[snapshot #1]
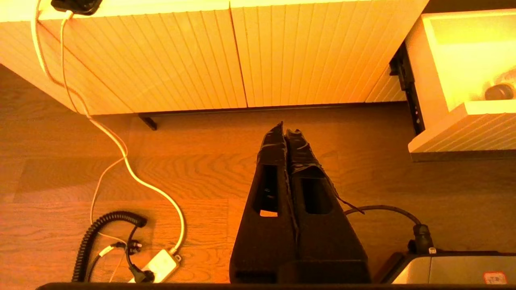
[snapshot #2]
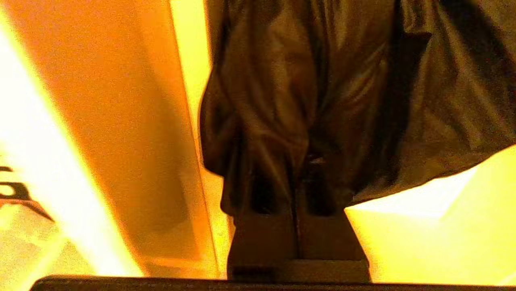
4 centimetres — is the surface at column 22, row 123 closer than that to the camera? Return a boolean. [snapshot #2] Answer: false
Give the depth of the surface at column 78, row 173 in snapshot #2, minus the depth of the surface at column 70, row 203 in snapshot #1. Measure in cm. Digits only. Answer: -72.3
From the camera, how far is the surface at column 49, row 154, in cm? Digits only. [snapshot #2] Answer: 6.5
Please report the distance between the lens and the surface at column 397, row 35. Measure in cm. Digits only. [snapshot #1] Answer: 47.6
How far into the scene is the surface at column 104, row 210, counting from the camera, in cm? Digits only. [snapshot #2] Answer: 7.8
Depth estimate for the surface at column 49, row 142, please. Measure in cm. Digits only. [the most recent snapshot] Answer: 6.4
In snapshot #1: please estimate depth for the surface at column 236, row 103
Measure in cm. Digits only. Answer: 68.8
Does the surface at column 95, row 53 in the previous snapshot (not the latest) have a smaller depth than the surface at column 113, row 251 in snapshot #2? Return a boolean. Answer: false
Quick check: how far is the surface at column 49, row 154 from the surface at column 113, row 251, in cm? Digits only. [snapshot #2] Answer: 4.1
